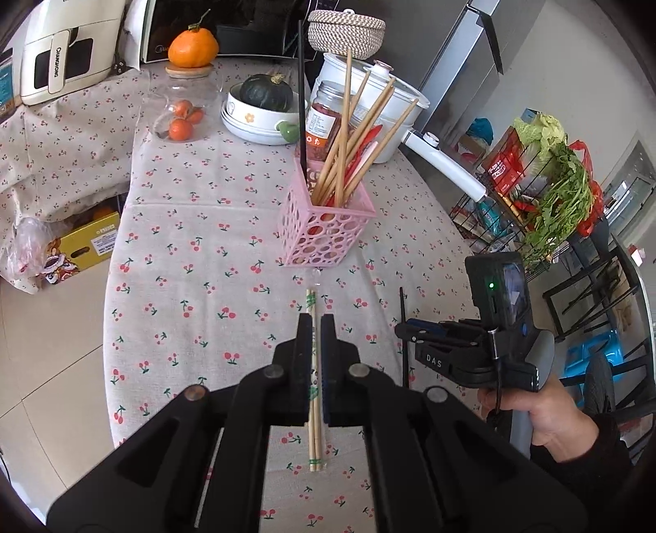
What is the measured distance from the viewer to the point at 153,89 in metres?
0.346

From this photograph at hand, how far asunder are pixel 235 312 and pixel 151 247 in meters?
0.120

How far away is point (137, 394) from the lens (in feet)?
0.497

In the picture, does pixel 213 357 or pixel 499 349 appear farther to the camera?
pixel 213 357

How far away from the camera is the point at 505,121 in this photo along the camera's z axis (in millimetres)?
1731

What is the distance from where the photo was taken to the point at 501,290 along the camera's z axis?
14.5 centimetres

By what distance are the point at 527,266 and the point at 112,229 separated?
93.3cm

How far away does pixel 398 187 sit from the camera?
486 millimetres

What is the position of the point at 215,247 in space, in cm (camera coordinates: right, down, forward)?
(-11.4, -1.1, 26.7)

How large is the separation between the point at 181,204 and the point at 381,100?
0.264 meters

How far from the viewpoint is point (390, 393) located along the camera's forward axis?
0.226 ft

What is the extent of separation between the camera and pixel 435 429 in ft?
0.167

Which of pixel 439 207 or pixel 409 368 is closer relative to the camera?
pixel 409 368

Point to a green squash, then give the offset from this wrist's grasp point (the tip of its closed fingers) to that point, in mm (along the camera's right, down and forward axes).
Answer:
(265, 92), offset (-86, -312, 220)

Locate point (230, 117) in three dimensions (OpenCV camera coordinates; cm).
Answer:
(-14.7, -23.9, 36.4)

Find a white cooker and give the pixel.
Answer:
[369, 103]

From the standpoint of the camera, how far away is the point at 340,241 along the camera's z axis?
26.6cm

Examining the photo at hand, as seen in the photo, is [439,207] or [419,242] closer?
[419,242]

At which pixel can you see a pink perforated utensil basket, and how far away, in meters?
[326,224], 0.236 meters

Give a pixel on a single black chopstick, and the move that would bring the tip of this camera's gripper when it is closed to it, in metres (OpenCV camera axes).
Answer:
(404, 342), offset (0.104, 0.065, 0.145)

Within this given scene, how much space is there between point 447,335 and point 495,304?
0.332 feet
